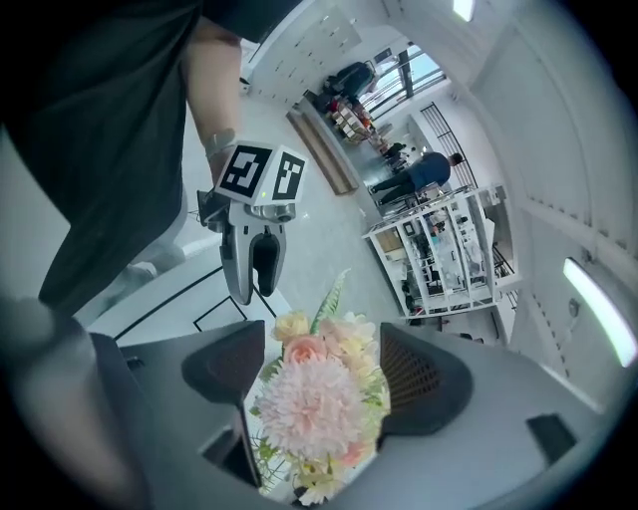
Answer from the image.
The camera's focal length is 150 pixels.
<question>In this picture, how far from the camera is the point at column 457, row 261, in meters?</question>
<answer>1.949 meters</answer>
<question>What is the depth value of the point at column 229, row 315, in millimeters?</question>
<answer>291 millimeters</answer>
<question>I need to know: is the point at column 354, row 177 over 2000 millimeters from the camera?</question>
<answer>yep</answer>
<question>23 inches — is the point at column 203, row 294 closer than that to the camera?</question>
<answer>yep</answer>
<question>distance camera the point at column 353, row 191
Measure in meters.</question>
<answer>2.862 meters</answer>
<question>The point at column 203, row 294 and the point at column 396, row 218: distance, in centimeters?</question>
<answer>280.4 centimeters</answer>
